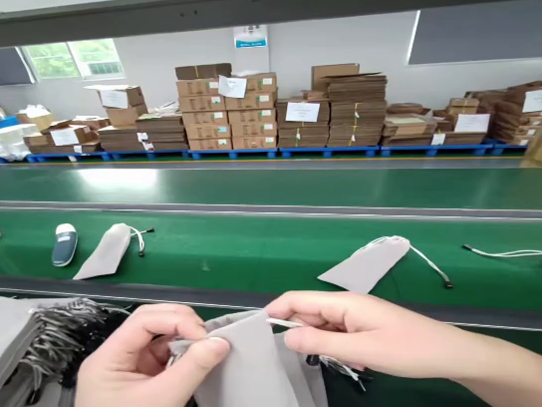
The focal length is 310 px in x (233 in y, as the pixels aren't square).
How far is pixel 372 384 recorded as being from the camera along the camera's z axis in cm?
32.2

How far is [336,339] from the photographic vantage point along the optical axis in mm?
195

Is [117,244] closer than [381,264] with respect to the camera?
No

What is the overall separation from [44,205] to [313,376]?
953 mm

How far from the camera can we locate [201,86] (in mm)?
3135

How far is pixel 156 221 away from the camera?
725 mm

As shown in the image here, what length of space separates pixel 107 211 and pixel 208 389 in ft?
2.414

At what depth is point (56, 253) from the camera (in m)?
0.564

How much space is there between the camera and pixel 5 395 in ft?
0.804

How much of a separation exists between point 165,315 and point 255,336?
0.062 meters

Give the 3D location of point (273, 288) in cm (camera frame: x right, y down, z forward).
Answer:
(0.2, 17.8, 48.2)

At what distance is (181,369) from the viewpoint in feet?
0.540

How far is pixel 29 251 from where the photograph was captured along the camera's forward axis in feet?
2.031

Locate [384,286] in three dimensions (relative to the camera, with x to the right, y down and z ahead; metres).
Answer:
(0.176, 0.175, 0.493)

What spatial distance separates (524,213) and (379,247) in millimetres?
393

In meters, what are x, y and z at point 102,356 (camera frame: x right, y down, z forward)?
(-0.099, 0.119, 0.165)

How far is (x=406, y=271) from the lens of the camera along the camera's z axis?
1.704ft

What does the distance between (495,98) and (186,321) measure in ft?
15.582

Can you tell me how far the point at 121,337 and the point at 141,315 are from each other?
19 mm
